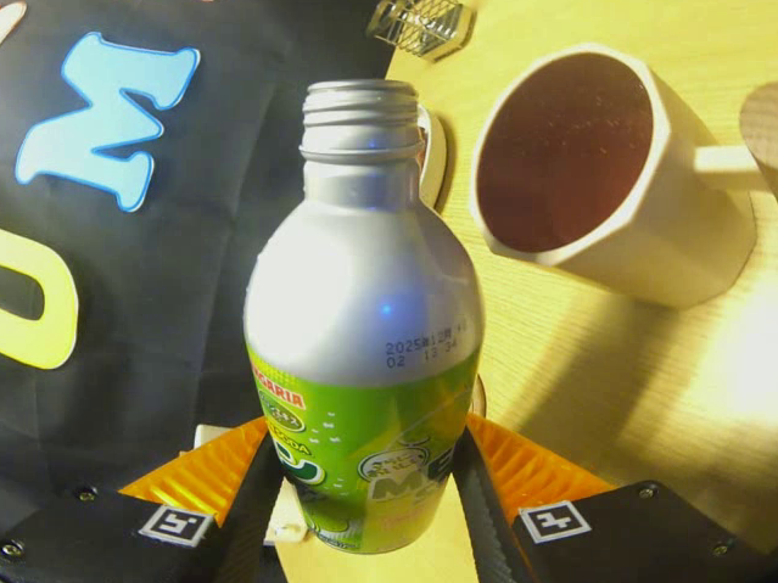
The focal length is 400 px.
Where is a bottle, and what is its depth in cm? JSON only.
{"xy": [364, 329], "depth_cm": 8.0}
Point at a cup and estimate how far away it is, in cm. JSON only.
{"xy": [667, 186], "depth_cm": 6.8}
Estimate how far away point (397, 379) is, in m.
0.083
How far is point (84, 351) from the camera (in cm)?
56.4
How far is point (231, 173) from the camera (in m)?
0.615
